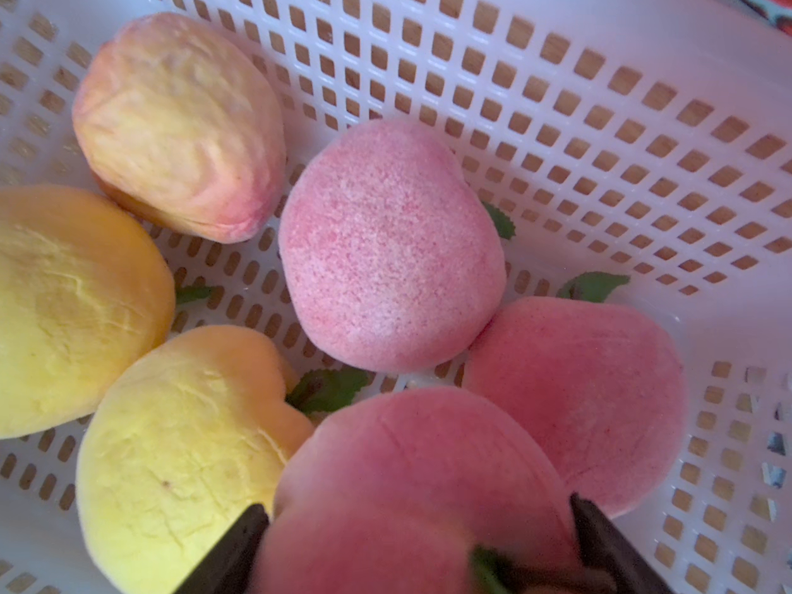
What is the remaining forward travel for the fingers to reach the basket at (647, 130) in cm?
Answer:
7.1 centimeters.
can u tell if the basket at (647, 130) is left or right of gripper
Answer:
Easy: right.
The basket at (647, 130): does the gripper go up or down in its camera picture to point straight at it?
Answer:
Looks like up.
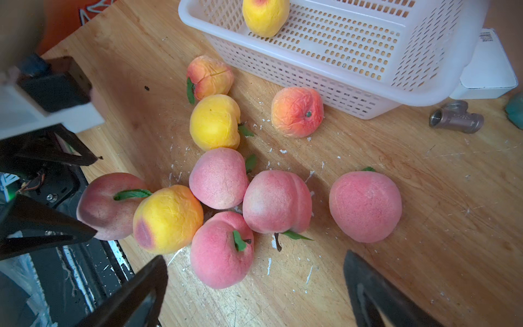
What is the remaining forward travel for the fingers to reach the white basket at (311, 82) in cm?
Answer:
20.5 centimeters.
can u tell if the metal pipe fitting is left or right of gripper
Answer:
Easy: right.
The metal pipe fitting: does the gripper go up or down in its camera picture to point straight at it?
Answer:
Looks like up.
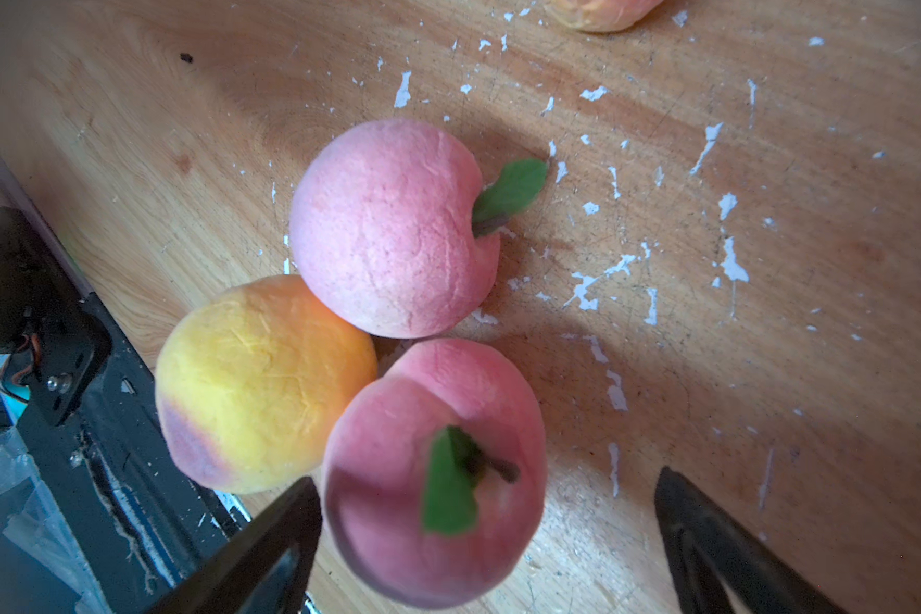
can u tell if the leafed pink peach at (433, 475) is left or right of gripper
Answer:
Easy: left.
The leafed pink peach at (433, 475): does the gripper go up or down in its camera picture to point straight at it?
Answer:
Looks like up.
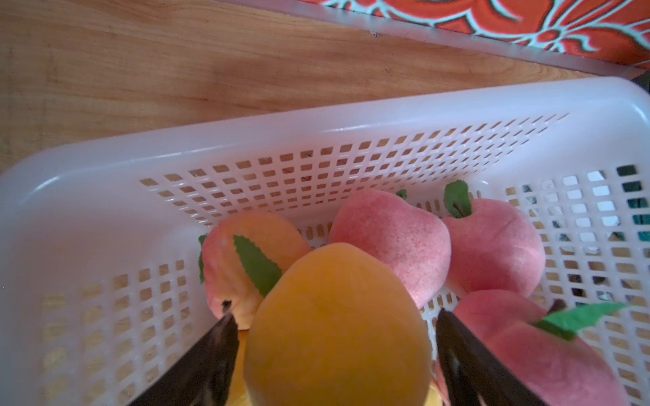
can u tell if the basket at (106, 168) is left or right of gripper
Answer:
Easy: left.
The basket at (106, 168): does the gripper go up or down in its camera picture to point straight at it?
Answer:
Looks like up.
